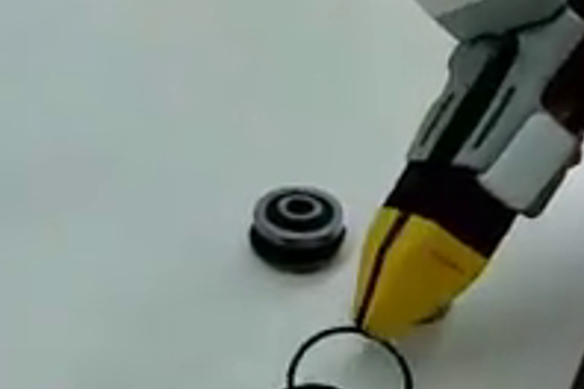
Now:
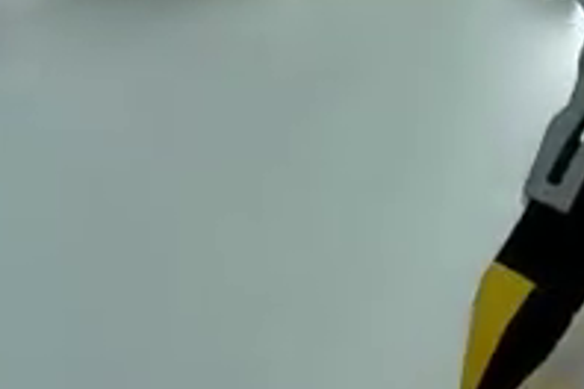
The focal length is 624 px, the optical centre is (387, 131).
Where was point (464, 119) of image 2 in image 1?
[412, 62]
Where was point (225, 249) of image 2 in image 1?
[223, 104]
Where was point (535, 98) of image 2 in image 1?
hidden
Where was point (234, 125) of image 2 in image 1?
[249, 40]
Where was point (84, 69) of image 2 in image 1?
out of view
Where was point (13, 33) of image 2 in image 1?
out of view
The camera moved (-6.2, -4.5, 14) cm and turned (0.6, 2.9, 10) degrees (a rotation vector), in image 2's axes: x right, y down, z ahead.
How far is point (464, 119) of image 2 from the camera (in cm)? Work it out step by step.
Match in image 1: (412, 62)
Lens distortion: small
With the camera's turn undone = (412, 62) rotated by (-0.6, -2.9, -10) degrees = (369, 68)
Shift in x = 369 − 464 = -95 px
Pixels from centre = 369 − 387 = -18 px
Depth = (focal length × move right − pixels from centre × move ahead) / shift = (624 × (-6.2) − (-18) × 14) / (-95) = (-3868.8 − (-252)) / (-95) = -3616.8 / (-95) = 38.1 cm
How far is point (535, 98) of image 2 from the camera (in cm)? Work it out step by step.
Match in image 1: hidden, so can't triangulate
Depth ≈ 40.0 cm
